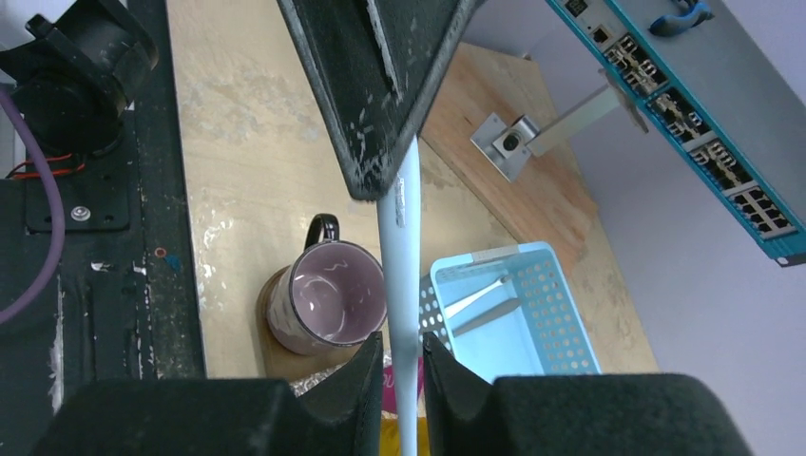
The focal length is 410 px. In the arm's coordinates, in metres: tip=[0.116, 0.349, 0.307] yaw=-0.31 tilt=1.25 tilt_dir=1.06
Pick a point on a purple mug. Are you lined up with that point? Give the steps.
Purple mug: at (326, 313)
Where the gripper would land if lowered straight down: (402, 335)
Gap right in the picture ≈ 0.061 m, after correcting for the viewing angle (in raw pixels, the point is left of the landing spot)
Gap up in the picture ≈ 0.078 m
Picture right, in the arm's axes = (cos(yaw), sin(yaw)) = (cos(-0.31), sin(-0.31)) = (0.952, -0.305)
Picture up, in the arm's axes = (-sin(yaw), cos(yaw)) = (0.305, 0.952)
Move = gap right × picture right + gap up × picture up = 0.061 × (0.952, -0.305) + 0.078 × (0.305, 0.952) = (0.082, 0.056) m
Target = tip + move = (0.116, 0.349) + (0.082, 0.056) = (0.198, 0.405) m
Length of the move = √(0.082² + 0.056²) = 0.099 m
Lined up (within 0.02 m)? 0.099 ≥ 0.02, so no
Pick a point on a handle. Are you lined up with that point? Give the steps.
Handle: at (323, 228)
Where the gripper would land if lowered straight down: (402, 335)
Gap right in the picture ≈ 0.030 m, after correcting for the viewing angle (in raw pixels, the point is left of the landing spot)
Gap up in the picture ≈ 0.133 m
Picture right, in the arm's axes = (cos(yaw), sin(yaw)) = (cos(-0.31), sin(-0.31)) = (0.952, -0.305)
Picture up, in the arm's axes = (-sin(yaw), cos(yaw)) = (0.305, 0.952)
Move = gap right × picture right + gap up × picture up = 0.030 × (0.952, -0.305) + 0.133 × (0.305, 0.952) = (0.069, 0.117) m
Target = tip + move = (0.116, 0.349) + (0.069, 0.117) = (0.185, 0.466) m
Length of the move = √(0.069² + 0.117²) = 0.136 m
Lined up (within 0.02 m)? 0.136 ≥ 0.02, so no
